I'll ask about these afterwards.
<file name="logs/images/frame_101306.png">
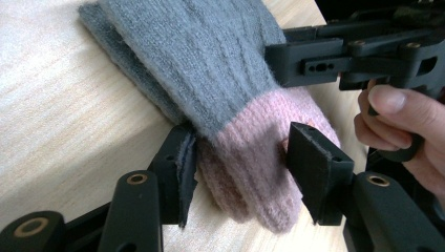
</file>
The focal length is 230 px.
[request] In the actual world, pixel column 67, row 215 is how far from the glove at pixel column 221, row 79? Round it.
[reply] 3 in.
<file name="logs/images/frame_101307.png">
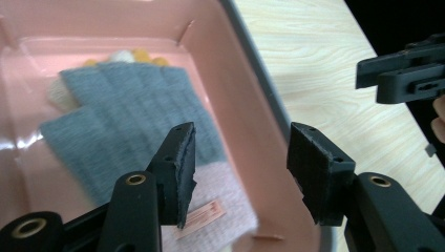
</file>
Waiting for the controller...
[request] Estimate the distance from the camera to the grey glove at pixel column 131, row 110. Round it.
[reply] 6 in.
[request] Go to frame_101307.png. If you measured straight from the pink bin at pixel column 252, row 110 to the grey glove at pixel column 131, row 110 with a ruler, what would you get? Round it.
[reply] 4 in.
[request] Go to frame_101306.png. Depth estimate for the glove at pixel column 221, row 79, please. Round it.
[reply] 4 in.
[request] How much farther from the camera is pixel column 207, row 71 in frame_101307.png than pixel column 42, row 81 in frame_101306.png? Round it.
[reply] 7 in.
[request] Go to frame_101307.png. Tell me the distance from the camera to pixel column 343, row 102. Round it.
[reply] 16 in.
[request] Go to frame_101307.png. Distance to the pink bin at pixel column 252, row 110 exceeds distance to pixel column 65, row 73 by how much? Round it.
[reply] 2 in.
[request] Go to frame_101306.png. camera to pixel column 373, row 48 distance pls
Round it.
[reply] 4 in.
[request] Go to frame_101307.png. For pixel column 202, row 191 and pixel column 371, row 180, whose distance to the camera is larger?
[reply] Pixel column 202, row 191.
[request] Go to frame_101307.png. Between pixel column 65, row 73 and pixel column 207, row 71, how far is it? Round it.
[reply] 5 in.
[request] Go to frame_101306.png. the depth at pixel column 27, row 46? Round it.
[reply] 3 in.
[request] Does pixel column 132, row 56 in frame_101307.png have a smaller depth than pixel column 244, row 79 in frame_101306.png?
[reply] No.
